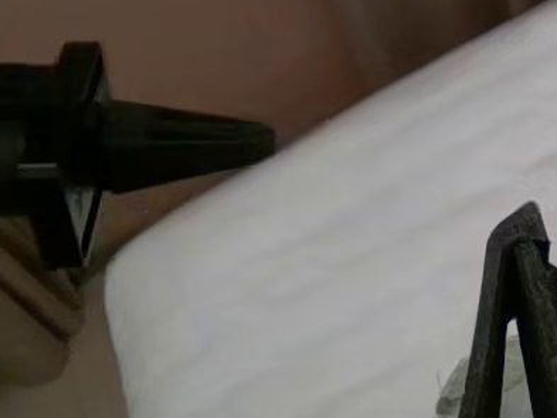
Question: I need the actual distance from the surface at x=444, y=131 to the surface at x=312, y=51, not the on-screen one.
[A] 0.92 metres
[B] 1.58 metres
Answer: A

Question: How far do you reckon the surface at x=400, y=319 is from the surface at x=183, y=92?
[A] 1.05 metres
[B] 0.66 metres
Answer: A

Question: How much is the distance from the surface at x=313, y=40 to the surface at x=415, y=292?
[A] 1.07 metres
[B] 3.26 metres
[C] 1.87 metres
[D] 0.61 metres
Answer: A

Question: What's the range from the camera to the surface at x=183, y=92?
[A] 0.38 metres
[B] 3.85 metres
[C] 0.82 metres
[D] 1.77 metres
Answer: D

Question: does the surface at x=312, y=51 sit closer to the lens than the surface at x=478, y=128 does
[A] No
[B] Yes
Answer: A

